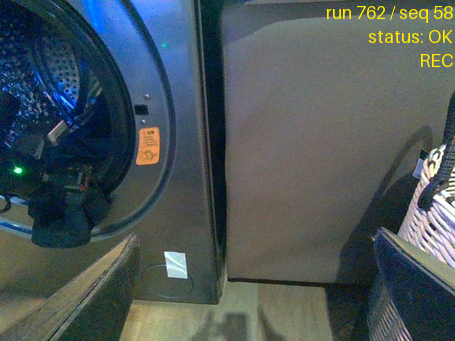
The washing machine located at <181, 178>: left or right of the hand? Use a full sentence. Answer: The lateral correction needed for the washing machine located at <181, 178> is to the left.
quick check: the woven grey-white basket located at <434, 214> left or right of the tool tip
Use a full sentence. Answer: Horizontally, the woven grey-white basket located at <434, 214> is offset from the gripper to the right.
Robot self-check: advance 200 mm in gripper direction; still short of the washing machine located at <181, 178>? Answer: Yes.
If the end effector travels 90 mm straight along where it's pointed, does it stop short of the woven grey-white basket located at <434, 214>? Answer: Yes.
